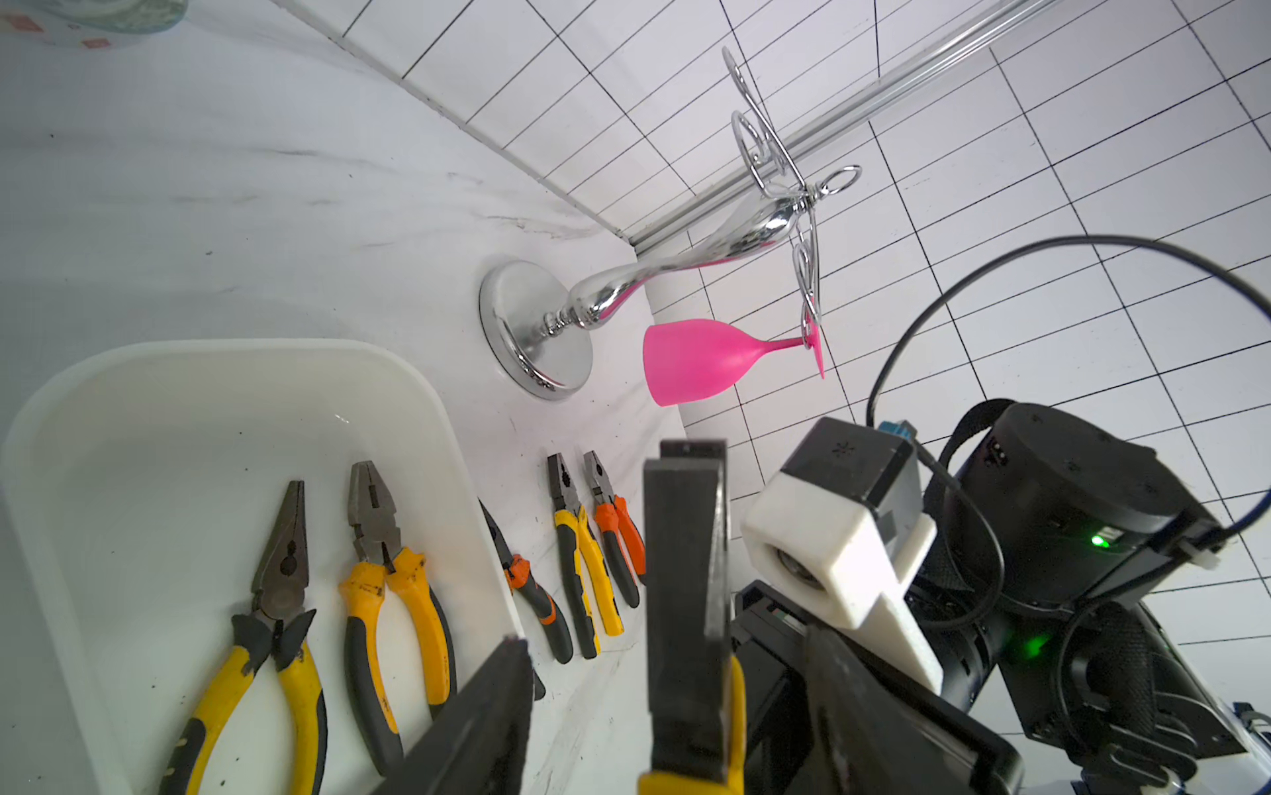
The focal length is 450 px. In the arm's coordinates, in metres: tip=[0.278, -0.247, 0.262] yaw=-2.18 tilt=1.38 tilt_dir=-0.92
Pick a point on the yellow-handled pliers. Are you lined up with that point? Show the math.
Yellow-handled pliers: at (271, 631)
Going straight down, the gripper lands at: (182, 743)
Offset right in the image ≈ 0.010 m
Offset up in the image ≈ 0.043 m
Image right, in the arm's axes = (cos(yaw), sin(yaw)) = (cos(-2.18), sin(-2.18)) = (-0.572, -0.820)
Image up, in the arm's axes = (-sin(yaw), cos(yaw)) = (0.820, -0.572)
Move = offset right * image right + offset up * image up = 0.010 * (-0.572, -0.820) + 0.043 * (0.820, -0.572) = (0.030, -0.033) m
Target = tip + move = (0.278, -0.247) + (0.030, -0.033) = (0.308, -0.280) m
Distance to move = sqrt(0.030^2 + (-0.033)^2) = 0.045 m
Lined up (within 0.02 m)? 0.045 >= 0.02, so no
